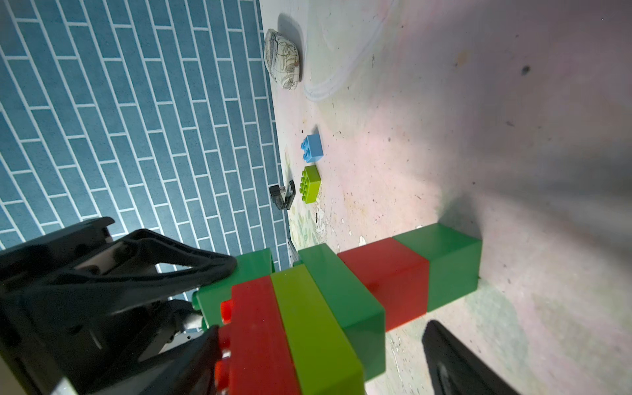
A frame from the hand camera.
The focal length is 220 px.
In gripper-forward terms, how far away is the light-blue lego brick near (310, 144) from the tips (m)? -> Approx. 0.273 metres.
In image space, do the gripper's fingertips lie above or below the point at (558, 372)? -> In the photo, the gripper's fingertips are above the point at (558, 372).
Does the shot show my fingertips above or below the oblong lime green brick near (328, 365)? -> In the shot, the fingertips are above the oblong lime green brick near (328, 365).
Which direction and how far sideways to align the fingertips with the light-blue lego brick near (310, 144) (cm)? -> Should be 1.6 centimetres to the left.
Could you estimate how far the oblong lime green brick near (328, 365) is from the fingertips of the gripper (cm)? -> Something like 2.8 centimetres.
